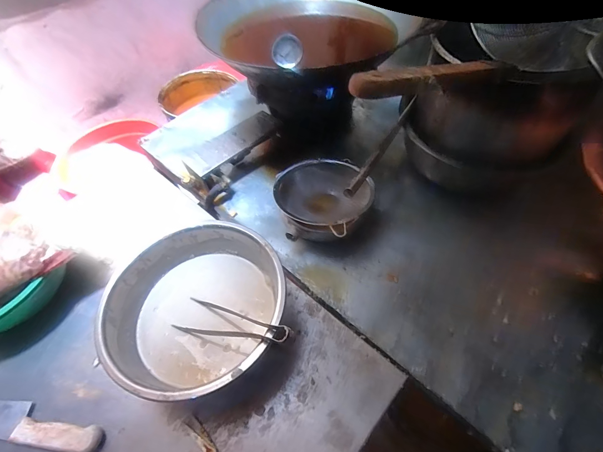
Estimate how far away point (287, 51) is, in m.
0.511
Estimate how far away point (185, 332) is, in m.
0.442
